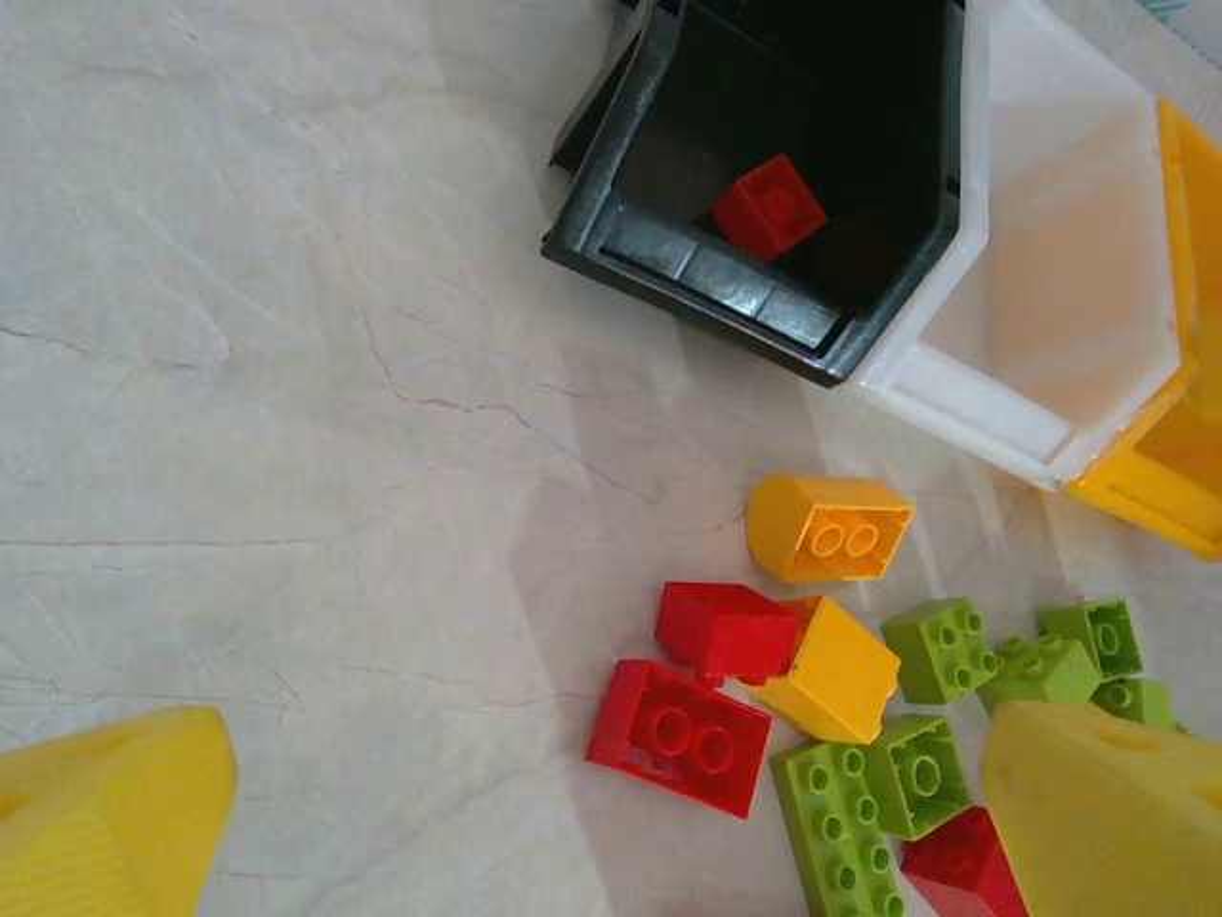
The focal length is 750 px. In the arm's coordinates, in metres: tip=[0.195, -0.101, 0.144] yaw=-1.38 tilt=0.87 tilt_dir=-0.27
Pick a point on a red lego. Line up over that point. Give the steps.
Red lego: pixel (688, 730)
Where the gripper would land: (381, 716)
Error right in the picture ≈ 0.083 m
Error up in the picture ≈ -0.006 m
Picture right, in the arm's axes = (cos(yaw), sin(yaw)) = (cos(-1.38), sin(-1.38)) = (0.190, -0.982)
Picture up, in the arm's axes = (-sin(yaw), cos(yaw)) = (0.982, 0.190)
Move = error right × picture right + error up × picture up = 0.083 × (0.190, -0.982) + (-0.006) × (0.982, 0.190) = (0.010, -0.083) m
Target = tip + move = (0.195, -0.101) + (0.010, -0.083) = (0.205, -0.184) m
Length of the move = √(0.010² + (-0.083)²) = 0.084 m
Lined up before the move (within 0.02 m)? 0.084 ≥ 0.02, so no
